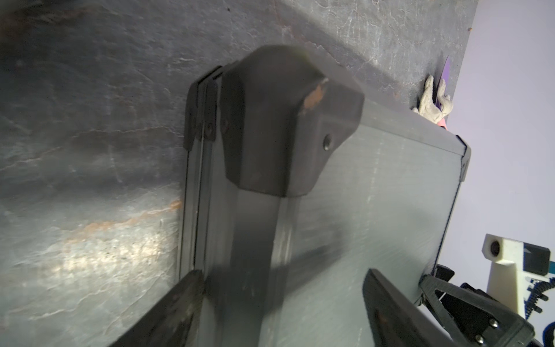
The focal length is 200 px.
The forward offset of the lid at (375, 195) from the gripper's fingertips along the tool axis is 3.3 centimetres.
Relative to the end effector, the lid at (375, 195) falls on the right.
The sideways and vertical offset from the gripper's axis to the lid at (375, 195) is 5.5 centimetres right and 2.5 centimetres up.
